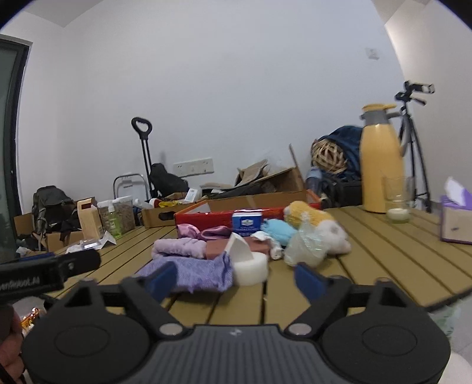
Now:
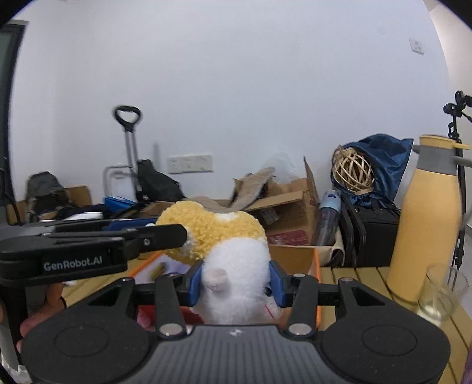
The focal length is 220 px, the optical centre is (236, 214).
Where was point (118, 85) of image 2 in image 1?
[125, 104]
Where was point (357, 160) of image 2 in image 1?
[330, 148]
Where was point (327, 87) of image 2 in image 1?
[301, 96]
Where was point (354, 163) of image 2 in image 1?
[328, 150]
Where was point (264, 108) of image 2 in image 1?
[253, 117]
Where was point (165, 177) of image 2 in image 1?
[175, 176]
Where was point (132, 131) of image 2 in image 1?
[146, 139]
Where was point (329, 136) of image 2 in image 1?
[307, 134]
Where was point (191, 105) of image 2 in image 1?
[192, 118]
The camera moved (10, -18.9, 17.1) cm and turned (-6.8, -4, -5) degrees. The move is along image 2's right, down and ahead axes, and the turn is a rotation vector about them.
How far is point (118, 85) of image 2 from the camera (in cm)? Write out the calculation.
In image 1: (125, 104)
Lens distortion: too large to triangulate
Depth by eye ~ 101.4 cm
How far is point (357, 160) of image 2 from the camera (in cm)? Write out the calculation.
In image 1: (330, 148)
Lens distortion: too large to triangulate
Depth by eye ~ 75.1 cm
